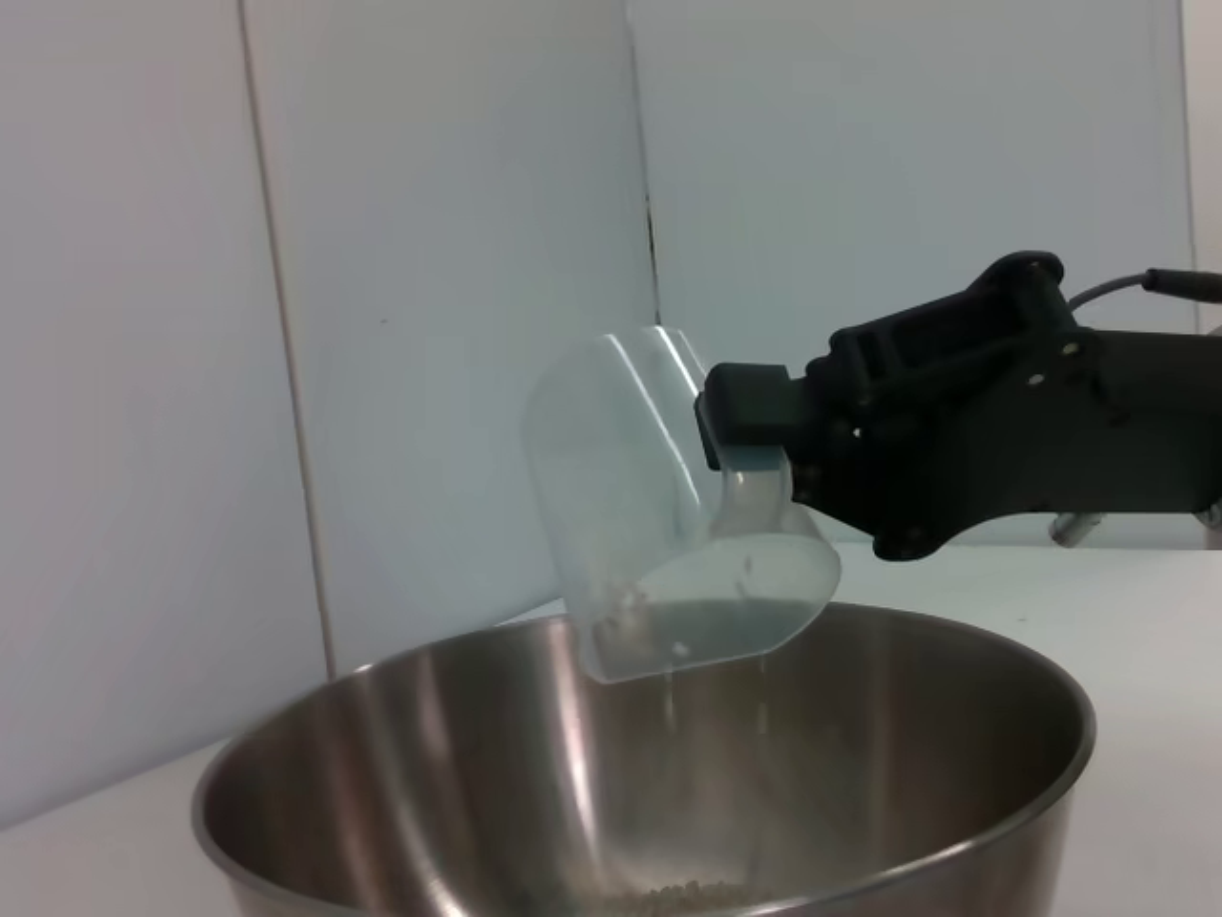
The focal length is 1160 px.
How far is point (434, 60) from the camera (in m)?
0.734
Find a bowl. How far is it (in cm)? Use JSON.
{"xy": [898, 763], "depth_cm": 35.2}
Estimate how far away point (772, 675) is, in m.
0.390
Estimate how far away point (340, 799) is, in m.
0.349
